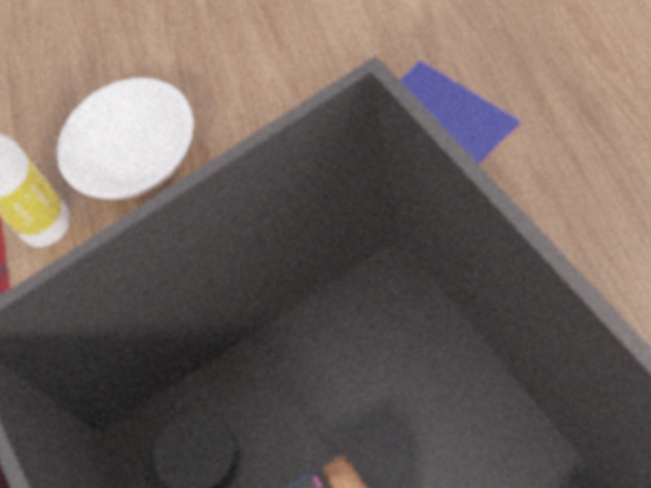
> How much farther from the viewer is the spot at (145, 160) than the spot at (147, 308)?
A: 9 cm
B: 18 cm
B
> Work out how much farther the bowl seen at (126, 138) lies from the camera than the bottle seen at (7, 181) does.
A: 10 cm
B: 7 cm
A
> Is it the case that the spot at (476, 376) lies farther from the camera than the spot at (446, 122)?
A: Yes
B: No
B
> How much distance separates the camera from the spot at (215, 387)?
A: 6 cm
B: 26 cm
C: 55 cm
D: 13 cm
C
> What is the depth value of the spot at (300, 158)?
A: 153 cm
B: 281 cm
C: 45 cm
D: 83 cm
C
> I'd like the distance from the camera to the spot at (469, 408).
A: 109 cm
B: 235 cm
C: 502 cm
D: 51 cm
D
